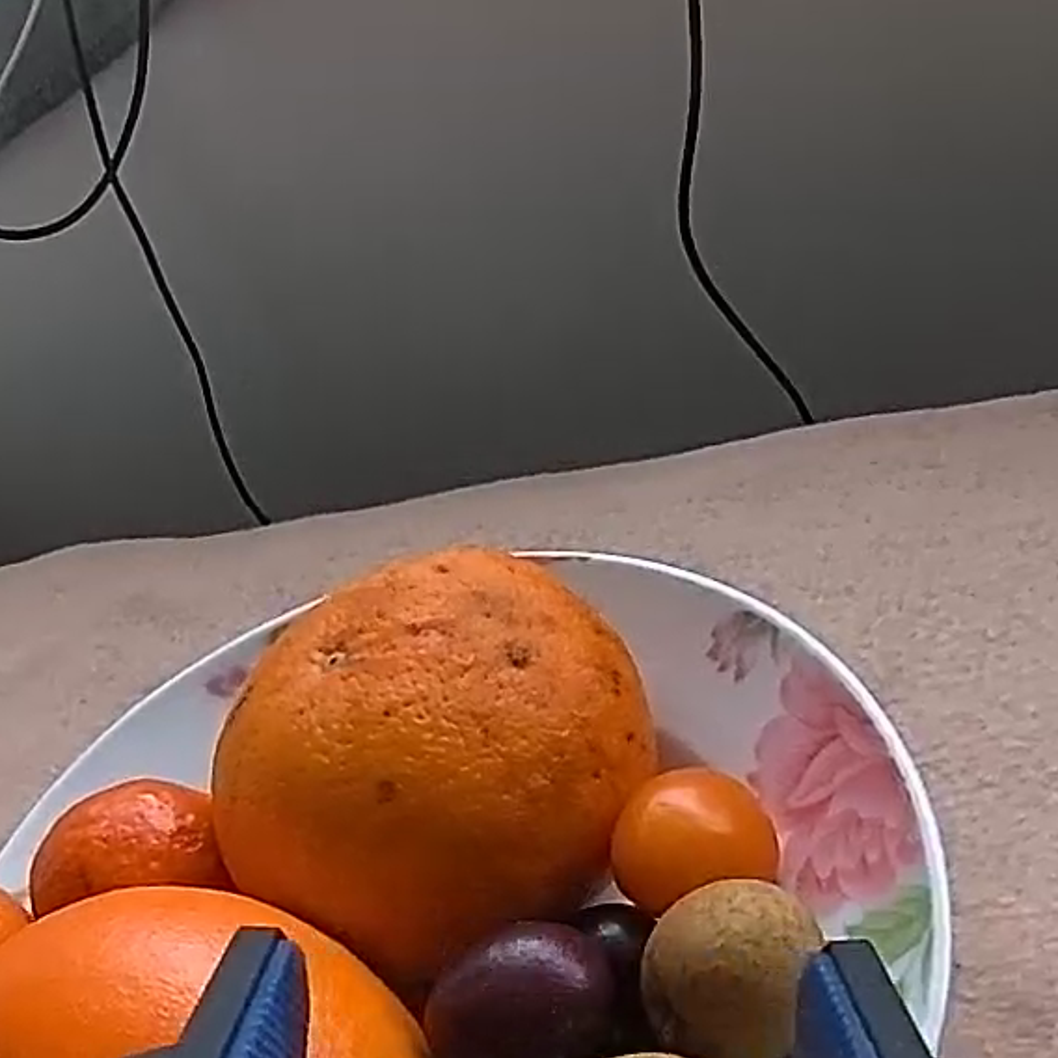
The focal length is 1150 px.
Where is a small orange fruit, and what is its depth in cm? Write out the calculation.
Position in the image: (695, 826)
Endpoints: (611, 857), (767, 813)
Size in the image = sqrt((767 - 611)**2 + (857 - 813)**2) = 162 px
True size ~ 2.3 cm
Distance = focal length * true size / size in the image = 1150 * 2.3 / 162 = 16.3 cm
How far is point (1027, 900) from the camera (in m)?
0.172
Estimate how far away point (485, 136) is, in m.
0.372
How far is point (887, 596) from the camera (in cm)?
23.3
